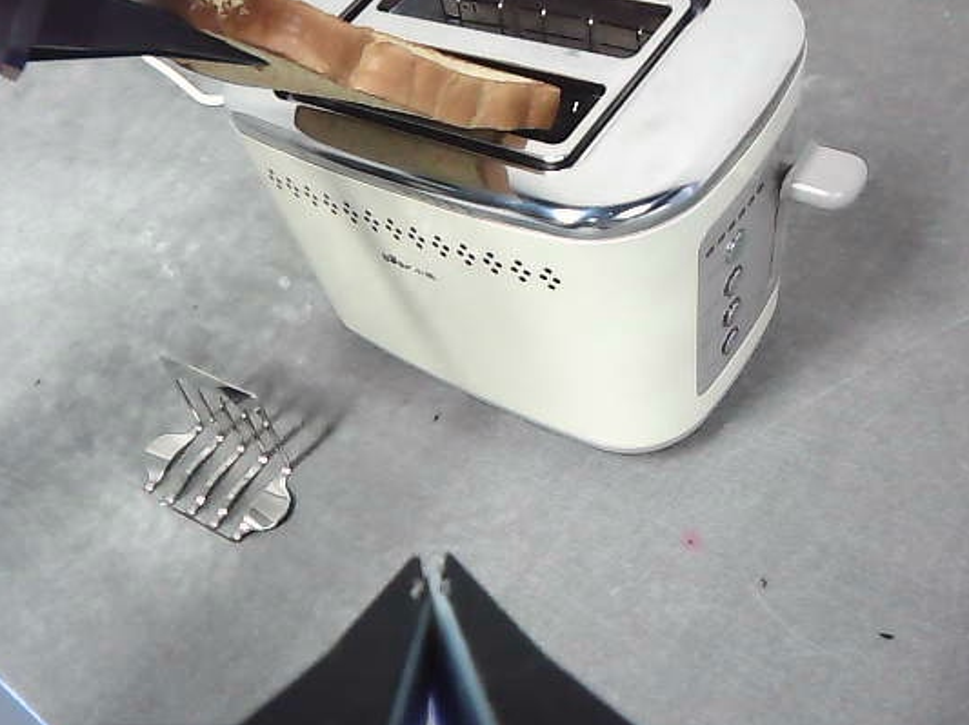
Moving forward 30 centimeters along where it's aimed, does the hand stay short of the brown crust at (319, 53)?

no

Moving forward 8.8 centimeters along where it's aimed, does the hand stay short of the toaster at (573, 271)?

yes

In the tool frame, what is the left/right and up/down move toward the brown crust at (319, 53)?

It's 3.8 centimeters to the left and 8.6 centimeters up in the gripper's frame.

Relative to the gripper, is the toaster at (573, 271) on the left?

no

